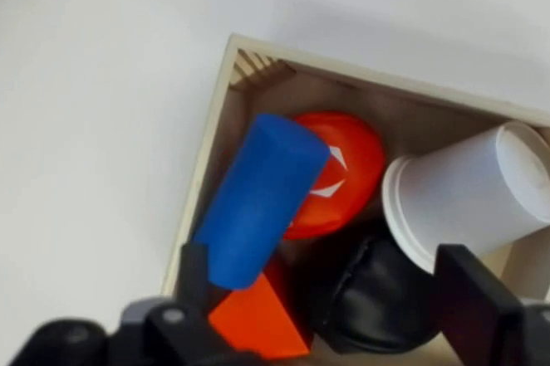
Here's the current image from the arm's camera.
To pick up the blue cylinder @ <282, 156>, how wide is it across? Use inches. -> 1.1 inches
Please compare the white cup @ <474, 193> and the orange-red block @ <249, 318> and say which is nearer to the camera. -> the white cup
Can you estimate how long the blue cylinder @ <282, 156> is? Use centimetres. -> 6.4 centimetres
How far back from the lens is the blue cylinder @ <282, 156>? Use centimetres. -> 20.3 centimetres
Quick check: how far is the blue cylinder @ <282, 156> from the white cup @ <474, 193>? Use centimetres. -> 6.5 centimetres
